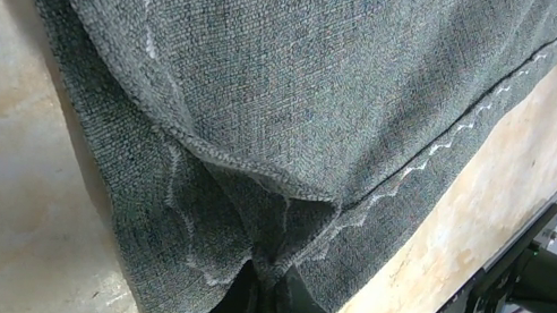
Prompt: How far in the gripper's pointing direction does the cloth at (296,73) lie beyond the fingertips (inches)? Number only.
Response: 1.7

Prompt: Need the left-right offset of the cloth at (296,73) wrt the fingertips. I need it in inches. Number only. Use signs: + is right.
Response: 0.3

